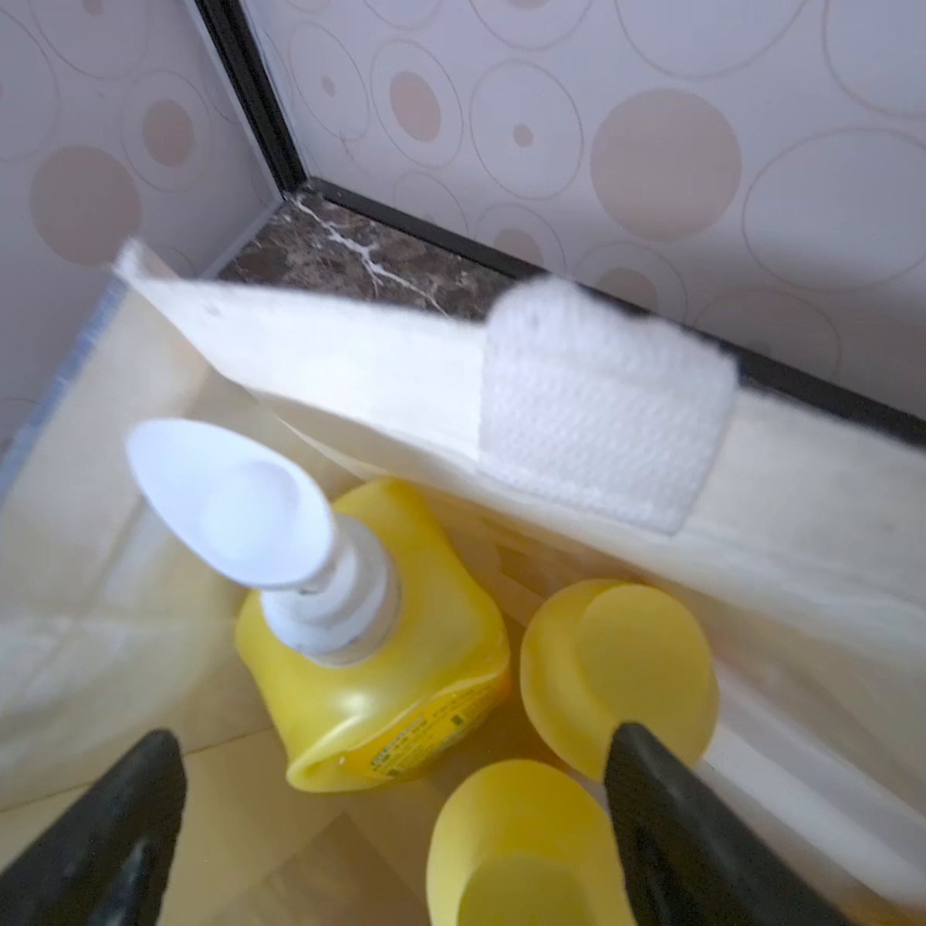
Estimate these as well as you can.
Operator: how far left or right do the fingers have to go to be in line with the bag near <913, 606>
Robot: right by 8.1cm
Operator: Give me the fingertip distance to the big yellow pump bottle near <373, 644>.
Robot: 4.4cm
